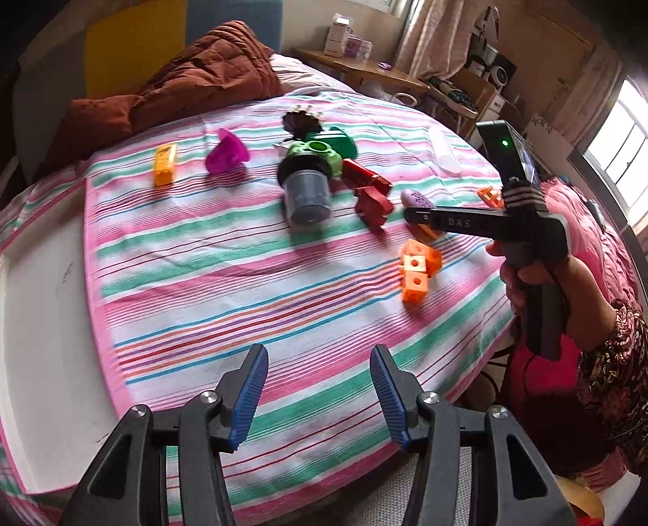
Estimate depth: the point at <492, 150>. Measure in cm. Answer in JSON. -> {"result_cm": 14.4}
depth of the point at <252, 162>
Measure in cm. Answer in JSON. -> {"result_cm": 27.2}
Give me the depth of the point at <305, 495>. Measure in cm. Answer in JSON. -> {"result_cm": 11.8}
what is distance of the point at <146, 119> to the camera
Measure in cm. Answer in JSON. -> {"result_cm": 25.6}
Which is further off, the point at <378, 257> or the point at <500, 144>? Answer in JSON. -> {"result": "point at <378, 257>"}
